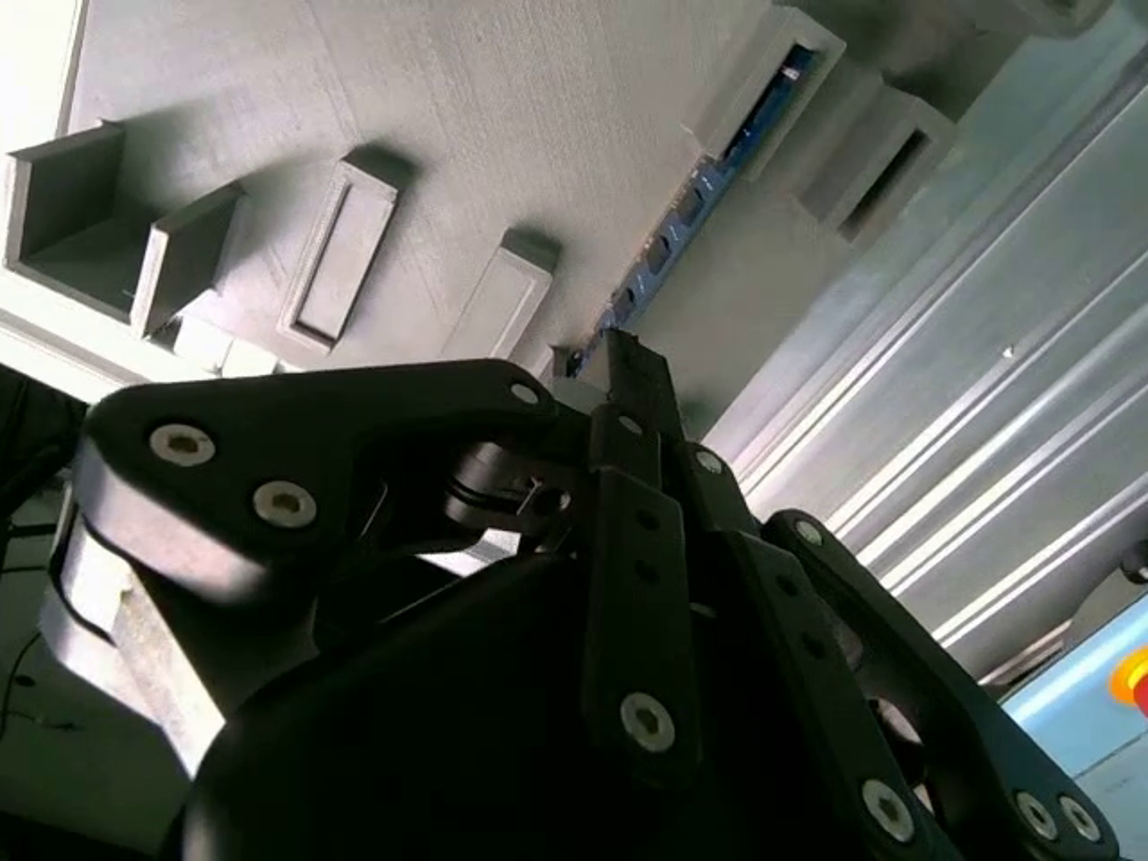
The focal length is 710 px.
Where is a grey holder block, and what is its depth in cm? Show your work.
Pixel: (361, 201)
Edge pixels: (305, 343), (379, 152)
Apparent size = √((379 - 305)² + (343 - 152)²) = 205 px
Physical size ≈ 6.0 cm
Distance = focal length · physical size / apparent size = 710 · 6.0 / 205 = 20.8 cm
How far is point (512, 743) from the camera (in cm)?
6.5
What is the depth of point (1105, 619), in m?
0.245
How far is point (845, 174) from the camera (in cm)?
17.8
